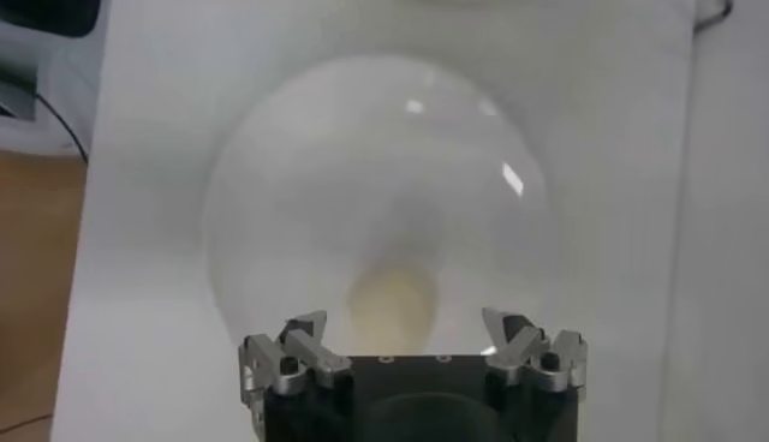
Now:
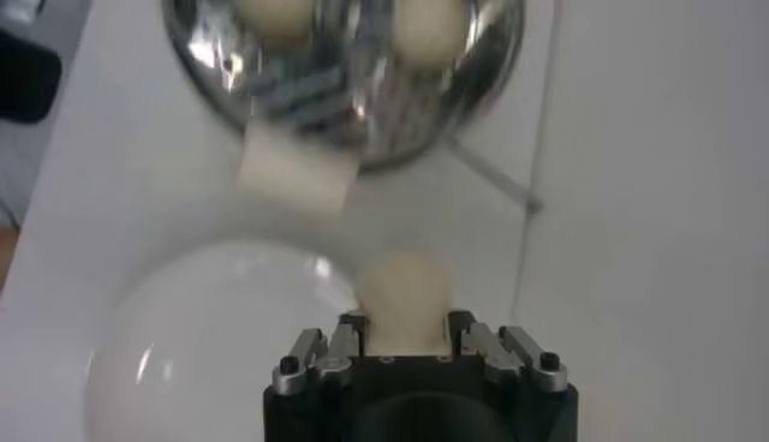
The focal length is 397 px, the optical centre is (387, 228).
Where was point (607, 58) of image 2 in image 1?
out of view
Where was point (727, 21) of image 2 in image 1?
out of view
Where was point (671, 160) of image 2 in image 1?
out of view
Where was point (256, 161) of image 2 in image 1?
out of view
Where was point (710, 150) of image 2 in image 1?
out of view
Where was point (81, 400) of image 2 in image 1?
[197, 271]
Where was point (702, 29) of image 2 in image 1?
out of view
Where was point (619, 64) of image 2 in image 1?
out of view
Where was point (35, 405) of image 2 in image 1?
[148, 275]
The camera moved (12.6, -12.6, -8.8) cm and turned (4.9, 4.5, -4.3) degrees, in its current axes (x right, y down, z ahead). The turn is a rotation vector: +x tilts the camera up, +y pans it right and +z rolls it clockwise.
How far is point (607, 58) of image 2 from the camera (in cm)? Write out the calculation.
Same point in image 1: out of view, so can't triangulate
Depth by eye ≈ 65.0 cm
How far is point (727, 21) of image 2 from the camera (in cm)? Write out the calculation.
Same point in image 1: out of view, so can't triangulate
Depth by eye ≈ 73.4 cm
